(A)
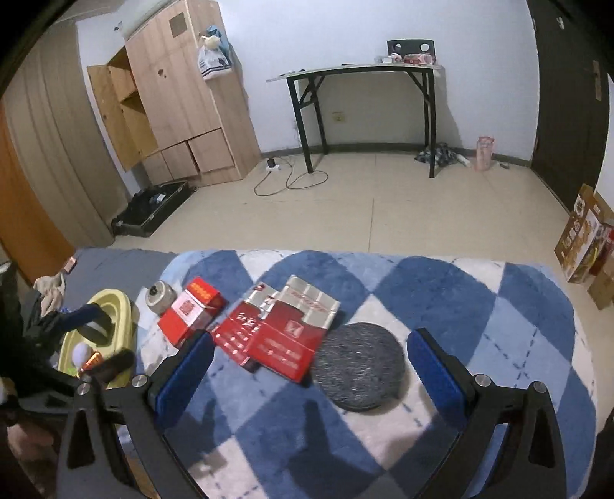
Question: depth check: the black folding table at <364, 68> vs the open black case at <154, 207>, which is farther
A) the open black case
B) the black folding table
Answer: A

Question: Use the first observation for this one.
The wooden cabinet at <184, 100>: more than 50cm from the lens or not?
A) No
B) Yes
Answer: B

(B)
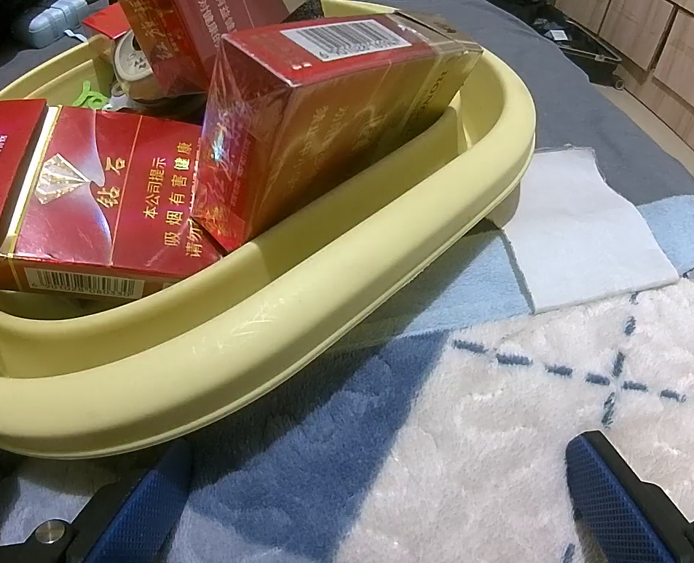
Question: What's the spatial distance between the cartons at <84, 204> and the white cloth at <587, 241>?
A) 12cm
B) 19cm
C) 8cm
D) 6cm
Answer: B

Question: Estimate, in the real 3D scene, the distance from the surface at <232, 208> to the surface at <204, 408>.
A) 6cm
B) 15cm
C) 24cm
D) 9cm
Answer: A

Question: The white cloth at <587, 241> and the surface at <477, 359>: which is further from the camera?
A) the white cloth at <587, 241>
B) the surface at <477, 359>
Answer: A

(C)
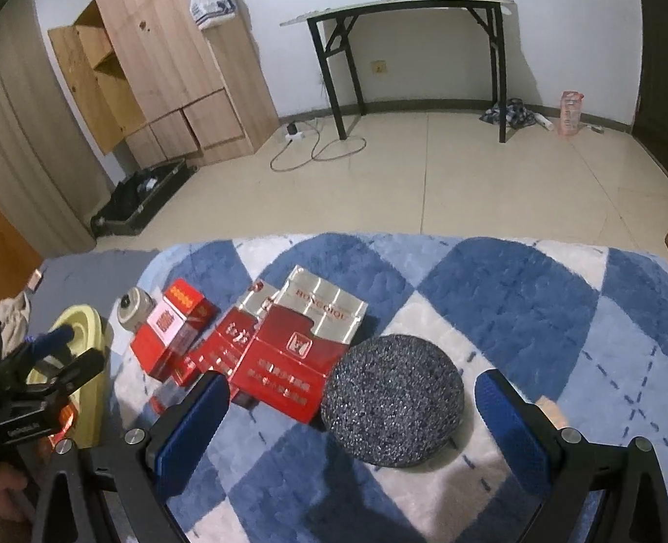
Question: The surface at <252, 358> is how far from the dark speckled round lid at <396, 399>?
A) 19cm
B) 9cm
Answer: B

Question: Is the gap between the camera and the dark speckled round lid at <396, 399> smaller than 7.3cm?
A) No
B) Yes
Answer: A

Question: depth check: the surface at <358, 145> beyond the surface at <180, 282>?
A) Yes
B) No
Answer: A

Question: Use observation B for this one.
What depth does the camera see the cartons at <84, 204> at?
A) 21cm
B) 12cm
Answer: B

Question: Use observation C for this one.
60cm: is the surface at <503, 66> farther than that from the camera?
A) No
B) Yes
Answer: B

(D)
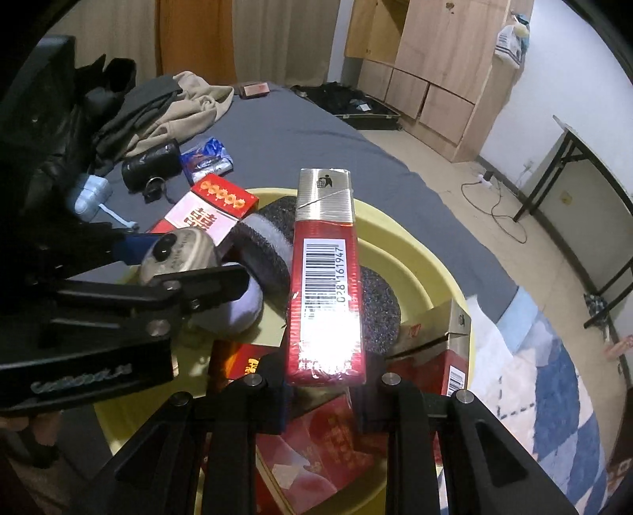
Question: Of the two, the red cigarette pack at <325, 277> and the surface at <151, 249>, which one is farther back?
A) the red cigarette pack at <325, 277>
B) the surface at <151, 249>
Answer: B

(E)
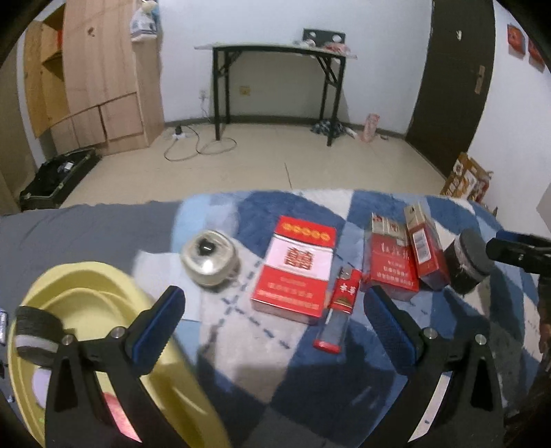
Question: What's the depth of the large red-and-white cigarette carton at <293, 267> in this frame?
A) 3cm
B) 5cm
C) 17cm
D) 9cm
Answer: C

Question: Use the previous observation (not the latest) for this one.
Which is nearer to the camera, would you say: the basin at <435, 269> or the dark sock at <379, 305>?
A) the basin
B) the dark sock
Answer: B

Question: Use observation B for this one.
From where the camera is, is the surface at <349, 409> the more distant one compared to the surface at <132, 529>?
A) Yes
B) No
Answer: A

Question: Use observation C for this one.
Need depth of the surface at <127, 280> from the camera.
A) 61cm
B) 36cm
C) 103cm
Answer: B

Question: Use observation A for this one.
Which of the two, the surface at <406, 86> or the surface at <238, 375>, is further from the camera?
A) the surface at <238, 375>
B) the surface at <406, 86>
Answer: B

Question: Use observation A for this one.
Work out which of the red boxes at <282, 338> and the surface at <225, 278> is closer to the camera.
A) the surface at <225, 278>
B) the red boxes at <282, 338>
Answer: B

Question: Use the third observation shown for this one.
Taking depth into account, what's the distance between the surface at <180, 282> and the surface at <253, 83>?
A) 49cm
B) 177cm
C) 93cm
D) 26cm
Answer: B

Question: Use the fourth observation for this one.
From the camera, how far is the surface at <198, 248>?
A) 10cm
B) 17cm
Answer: A

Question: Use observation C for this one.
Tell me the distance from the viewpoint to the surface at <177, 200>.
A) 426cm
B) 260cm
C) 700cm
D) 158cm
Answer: D

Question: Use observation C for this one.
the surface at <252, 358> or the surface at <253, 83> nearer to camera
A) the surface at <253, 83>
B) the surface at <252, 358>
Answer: B

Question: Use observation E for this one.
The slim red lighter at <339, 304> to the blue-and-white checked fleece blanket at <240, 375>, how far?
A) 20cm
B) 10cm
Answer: B

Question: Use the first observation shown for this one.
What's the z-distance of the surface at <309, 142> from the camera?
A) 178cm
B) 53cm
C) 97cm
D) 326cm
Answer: A

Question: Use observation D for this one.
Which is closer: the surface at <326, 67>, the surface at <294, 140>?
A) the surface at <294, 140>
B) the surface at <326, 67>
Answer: A

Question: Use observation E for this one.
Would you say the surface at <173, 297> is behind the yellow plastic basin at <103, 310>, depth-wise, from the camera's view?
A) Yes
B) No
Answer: B

